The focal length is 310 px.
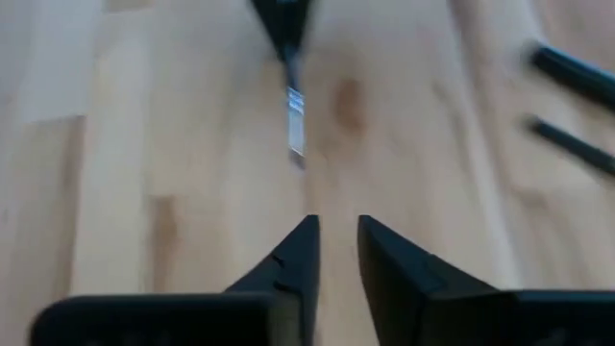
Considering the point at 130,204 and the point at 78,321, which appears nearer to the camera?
the point at 78,321

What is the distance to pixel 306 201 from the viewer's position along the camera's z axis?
0.519 feet

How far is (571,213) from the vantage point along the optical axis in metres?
0.143

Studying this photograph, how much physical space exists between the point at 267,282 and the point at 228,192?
0.109 meters

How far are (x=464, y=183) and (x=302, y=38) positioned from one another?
113 mm

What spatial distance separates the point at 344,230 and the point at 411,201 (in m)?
0.036

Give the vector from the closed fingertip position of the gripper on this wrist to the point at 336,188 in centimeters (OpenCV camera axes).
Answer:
(0.1, -1.1, 4.9)

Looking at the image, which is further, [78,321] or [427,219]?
[427,219]

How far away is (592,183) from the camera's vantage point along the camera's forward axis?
0.478 feet

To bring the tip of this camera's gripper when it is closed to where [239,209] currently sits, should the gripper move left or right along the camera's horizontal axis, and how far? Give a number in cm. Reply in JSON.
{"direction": "left", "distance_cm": 4.9}

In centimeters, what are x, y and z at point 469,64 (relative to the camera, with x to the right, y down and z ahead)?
(8.4, -5.9, 16.7)

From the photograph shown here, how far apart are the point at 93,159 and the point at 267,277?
166 mm

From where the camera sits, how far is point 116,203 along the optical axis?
16.9 centimetres

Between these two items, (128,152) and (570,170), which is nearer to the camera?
(570,170)

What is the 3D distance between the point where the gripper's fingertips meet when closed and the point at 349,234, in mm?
45

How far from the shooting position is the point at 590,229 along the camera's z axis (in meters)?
0.141

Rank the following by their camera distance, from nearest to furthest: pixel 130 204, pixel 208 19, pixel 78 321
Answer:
pixel 78 321 → pixel 130 204 → pixel 208 19

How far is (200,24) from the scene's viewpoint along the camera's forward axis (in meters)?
0.192

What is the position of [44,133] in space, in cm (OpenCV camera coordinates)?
(-16.1, -2.4, 18.5)

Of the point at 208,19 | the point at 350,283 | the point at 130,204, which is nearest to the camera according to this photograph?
the point at 350,283

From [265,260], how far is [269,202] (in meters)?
0.090

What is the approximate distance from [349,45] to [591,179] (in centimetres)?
13.8

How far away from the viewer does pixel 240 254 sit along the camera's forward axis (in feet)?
0.509

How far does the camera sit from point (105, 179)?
173mm

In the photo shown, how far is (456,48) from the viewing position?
0.170 m

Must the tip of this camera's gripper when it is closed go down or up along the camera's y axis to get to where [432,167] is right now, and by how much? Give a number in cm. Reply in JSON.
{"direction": "up", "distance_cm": 2.1}

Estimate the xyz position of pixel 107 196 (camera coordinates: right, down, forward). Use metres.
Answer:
(-0.114, 0.013, 0.170)
